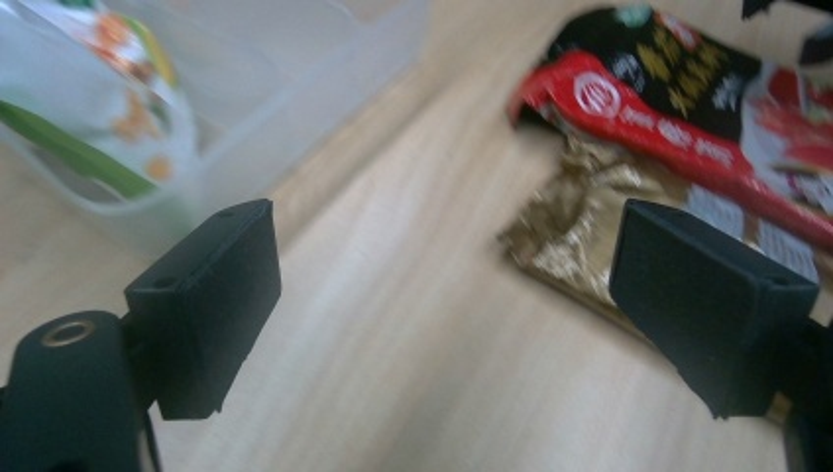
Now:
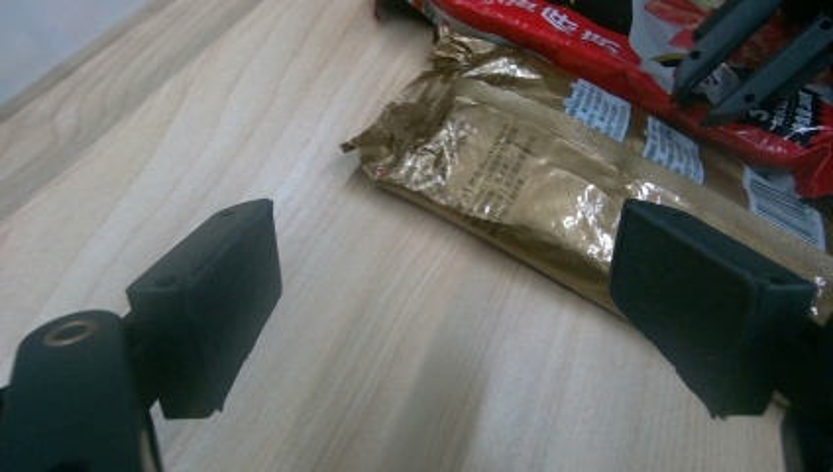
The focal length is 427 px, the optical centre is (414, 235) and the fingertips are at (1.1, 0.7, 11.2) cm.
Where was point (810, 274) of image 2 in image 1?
out of view
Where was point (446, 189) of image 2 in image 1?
[582, 278]
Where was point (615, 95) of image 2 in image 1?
[729, 203]
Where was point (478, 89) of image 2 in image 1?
[606, 193]
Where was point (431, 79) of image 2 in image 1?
[563, 181]
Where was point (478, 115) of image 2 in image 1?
[606, 215]
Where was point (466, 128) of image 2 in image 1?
[597, 226]
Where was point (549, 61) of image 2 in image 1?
[667, 171]
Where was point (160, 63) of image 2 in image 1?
[354, 163]
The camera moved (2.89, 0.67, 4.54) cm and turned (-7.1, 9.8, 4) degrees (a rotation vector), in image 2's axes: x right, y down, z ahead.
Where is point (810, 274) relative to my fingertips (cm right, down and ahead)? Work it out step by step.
Same point in image 1: out of view, so can't triangulate
Estimated depth ≈ 14.1 cm
Right of the camera = (x − centre x) × depth / focal length = (810 − 414) × 14.1 / 427 = 13.1 cm
Down from the camera = (y − centre y) × depth / focal length = (274 − 235) × 14.1 / 427 = 1.3 cm
Offset = (right, down, depth) − fingertips = (13.1, 1.3, 14.1) − (1.1, 0.7, 11.2) = (12.0, 0.6, 2.9) cm
Would the fingertips close on that exact spot? no
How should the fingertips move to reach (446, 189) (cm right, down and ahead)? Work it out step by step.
Same point in image 1: (582, 278)
Lens distortion: small
Corrected for the turn = (582, 278) rotated by (7.1, -9.8, -4) degrees = (502, 215)
Parallax in x = 502 − 446 = 56 px
Pixels from centre = 502 − 414 = 88 px
Depth = (focal length × move right − pixels from centre × move ahead) / parallax = (427 × 2.89 − 88 × 4.54) / 56 = (1234.03 − 399.52) / 56 = 834.51 / 56 = 14.9 cm
Right of the camera = (x − centre x) × depth / focal length = (446 − 414) × 14.9 / 427 = 1.1 cm
Down from the camera = (y − centre y) × depth / focal length = (189 − 235) × 14.9 / 427 = -1.6 cm
Offset = (right, down, depth) − fingertips = (1.1, -1.6, 14.9) − (1.1, 0.7, 11.2) = (0.0, -2.3, 3.7) cm
Would the fingertips close on that exact spot? no
